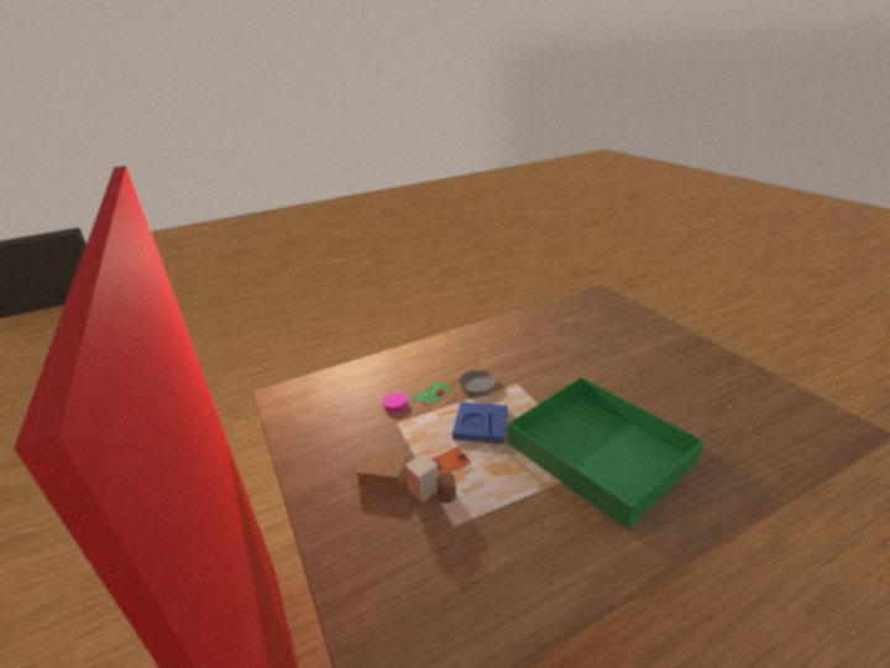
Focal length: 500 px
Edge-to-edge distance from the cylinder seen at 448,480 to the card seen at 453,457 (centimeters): 2.9 cm
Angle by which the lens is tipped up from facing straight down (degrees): 59°
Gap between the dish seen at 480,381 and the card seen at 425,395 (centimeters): 1.8 cm
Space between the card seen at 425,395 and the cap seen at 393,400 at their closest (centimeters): 1.9 cm
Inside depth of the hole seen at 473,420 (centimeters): 0.4 cm
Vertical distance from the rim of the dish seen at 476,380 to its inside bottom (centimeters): 1.4 cm
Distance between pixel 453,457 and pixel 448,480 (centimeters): 10.8 cm
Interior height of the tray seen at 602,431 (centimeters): 5.1 cm
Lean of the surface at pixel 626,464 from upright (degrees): 90°
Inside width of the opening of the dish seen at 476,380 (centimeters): 8.5 cm
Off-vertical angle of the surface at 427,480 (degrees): 1°
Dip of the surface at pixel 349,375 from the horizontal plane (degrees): 0°
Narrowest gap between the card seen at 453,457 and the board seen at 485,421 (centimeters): 2.1 cm
